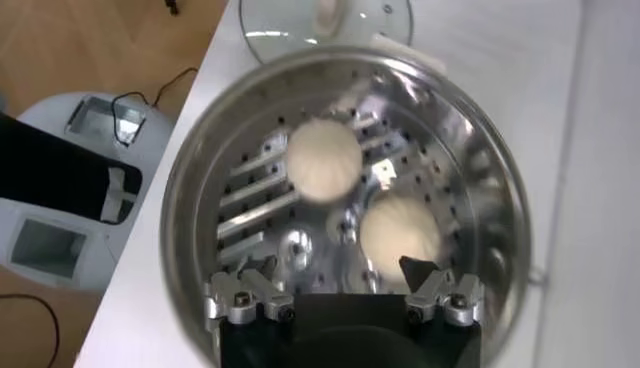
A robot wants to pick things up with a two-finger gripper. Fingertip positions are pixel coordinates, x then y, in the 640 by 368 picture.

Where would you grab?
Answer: [[279, 148], [365, 176]]

